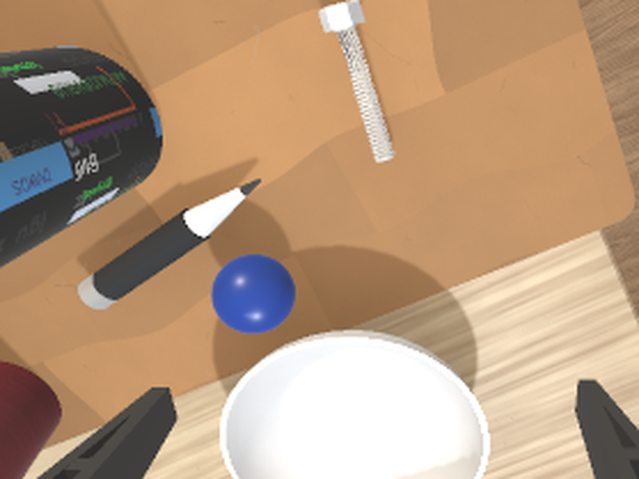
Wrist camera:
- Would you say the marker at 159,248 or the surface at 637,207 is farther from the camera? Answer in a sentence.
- Of the marker at 159,248 and the surface at 637,207, the one farther from the camera is the surface at 637,207.
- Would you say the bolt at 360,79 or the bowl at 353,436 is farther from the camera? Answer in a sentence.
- Of the bolt at 360,79 and the bowl at 353,436, the one farther from the camera is the bowl.
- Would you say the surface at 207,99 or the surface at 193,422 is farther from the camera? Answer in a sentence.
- Of the surface at 207,99 and the surface at 193,422, the one farther from the camera is the surface at 193,422.
